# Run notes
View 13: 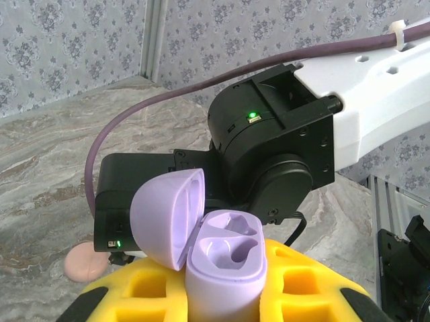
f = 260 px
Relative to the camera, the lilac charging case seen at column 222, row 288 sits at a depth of 0.057 m.
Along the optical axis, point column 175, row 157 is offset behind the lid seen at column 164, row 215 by 0.128 m.
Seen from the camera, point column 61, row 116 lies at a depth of 0.545 m.
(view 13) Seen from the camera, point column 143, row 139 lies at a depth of 0.559 m.
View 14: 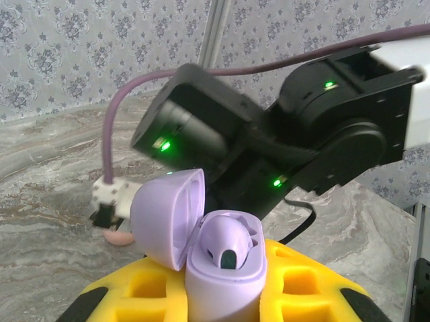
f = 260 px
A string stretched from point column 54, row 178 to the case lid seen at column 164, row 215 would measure 0.443 m.
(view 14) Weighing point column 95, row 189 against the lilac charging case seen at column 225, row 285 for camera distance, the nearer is the lilac charging case seen at column 225, row 285.
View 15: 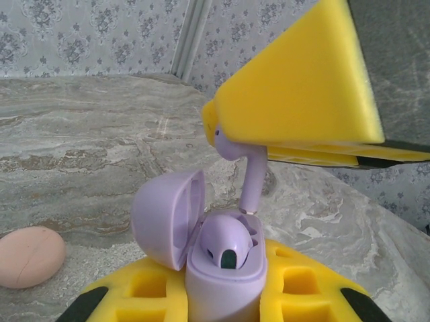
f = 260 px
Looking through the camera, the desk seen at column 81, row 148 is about 0.344 m away.
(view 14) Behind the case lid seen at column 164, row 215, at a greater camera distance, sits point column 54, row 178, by 0.364 m.
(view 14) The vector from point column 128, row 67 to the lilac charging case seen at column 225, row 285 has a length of 0.711 m.
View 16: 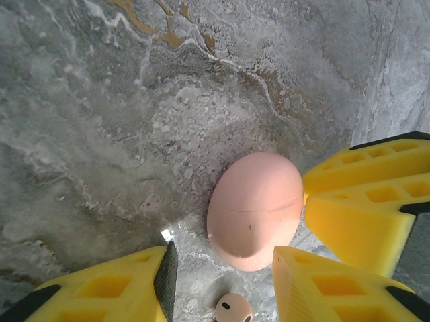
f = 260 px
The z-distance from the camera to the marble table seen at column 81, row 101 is 0.067 m.
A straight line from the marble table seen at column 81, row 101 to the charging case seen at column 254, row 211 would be 0.064 m long.
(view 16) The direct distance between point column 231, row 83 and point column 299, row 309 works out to 0.078 m.
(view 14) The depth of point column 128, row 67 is 0.674 m.
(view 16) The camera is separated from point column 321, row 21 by 0.138 m.
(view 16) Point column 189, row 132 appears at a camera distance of 0.093 m.
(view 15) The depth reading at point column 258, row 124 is 0.067 m.
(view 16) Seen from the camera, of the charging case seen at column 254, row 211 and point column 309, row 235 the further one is point column 309, row 235.
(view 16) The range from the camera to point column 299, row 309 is 0.063 m.
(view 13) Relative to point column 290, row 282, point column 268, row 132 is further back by 0.071 m.
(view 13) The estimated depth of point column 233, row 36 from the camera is 0.701 m.
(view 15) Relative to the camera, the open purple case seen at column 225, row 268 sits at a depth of 0.060 m.
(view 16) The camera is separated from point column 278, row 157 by 0.107 m.
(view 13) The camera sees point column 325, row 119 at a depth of 0.137 m.
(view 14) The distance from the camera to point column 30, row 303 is 0.285 m.
